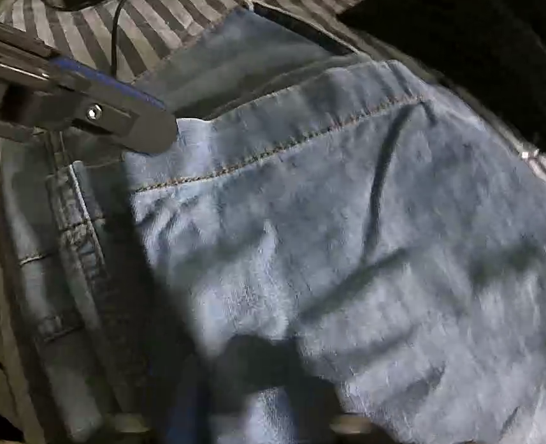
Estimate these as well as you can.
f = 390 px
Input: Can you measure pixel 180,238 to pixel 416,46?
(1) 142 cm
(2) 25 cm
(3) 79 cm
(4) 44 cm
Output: (2)
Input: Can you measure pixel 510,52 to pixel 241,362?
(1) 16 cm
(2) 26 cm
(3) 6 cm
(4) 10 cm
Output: (2)
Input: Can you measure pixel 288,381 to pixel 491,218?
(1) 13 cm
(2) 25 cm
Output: (1)
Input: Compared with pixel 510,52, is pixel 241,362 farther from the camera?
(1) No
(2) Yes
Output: (1)
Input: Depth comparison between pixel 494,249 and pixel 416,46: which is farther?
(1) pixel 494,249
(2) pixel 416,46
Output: (2)
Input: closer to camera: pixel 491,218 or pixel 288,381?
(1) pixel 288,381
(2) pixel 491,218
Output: (1)
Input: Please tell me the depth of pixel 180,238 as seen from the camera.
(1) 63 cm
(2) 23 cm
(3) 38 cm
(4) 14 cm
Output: (4)
